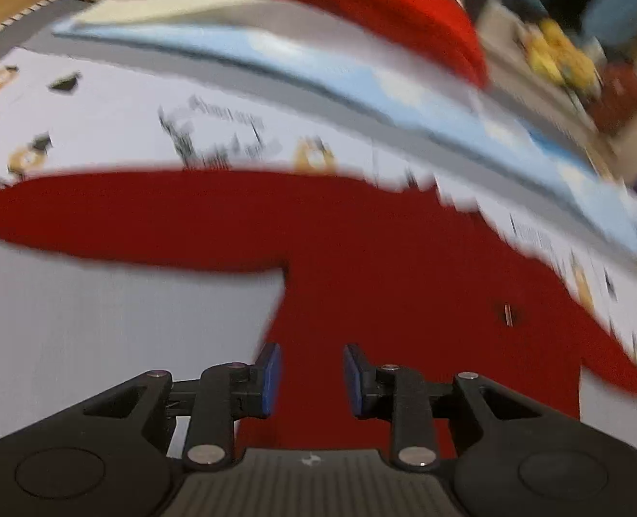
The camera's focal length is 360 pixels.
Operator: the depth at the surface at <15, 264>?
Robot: 26.6 centimeters
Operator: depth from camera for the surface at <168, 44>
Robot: 56.0 centimeters
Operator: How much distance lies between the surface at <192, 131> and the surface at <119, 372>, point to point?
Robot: 33.3 centimeters
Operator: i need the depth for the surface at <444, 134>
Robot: 68.6 centimeters
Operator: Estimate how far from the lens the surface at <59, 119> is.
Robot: 38.5 centimeters
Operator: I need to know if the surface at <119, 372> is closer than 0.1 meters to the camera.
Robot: No
